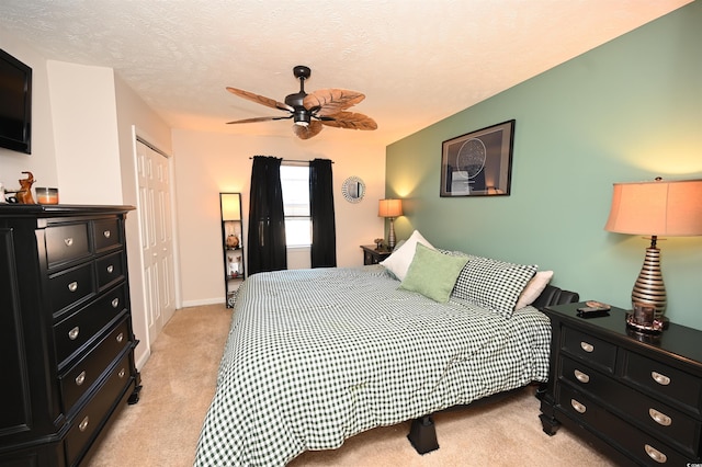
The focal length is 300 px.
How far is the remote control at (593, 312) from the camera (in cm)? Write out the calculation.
Opposite edges: (577, 311), (609, 314)
Actual span parallel to the image plane ~ 18.8 cm
Span in the image = sqrt((609 - 577)**2 + (314 - 311)**2) = 32 px
Depth = focal length * actual span / span in the image = 300 * 18.8 / 32 = 176.2 cm
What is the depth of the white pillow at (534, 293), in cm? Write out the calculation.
Opposite edges: (547, 270), (517, 310)
Actual span parallel to the image plane ~ 36.8 cm
Span in the image = sqrt((547 - 517)**2 + (310 - 270)**2) = 50 px
Depth = focal length * actual span / span in the image = 300 * 36.8 / 50 = 220.8 cm
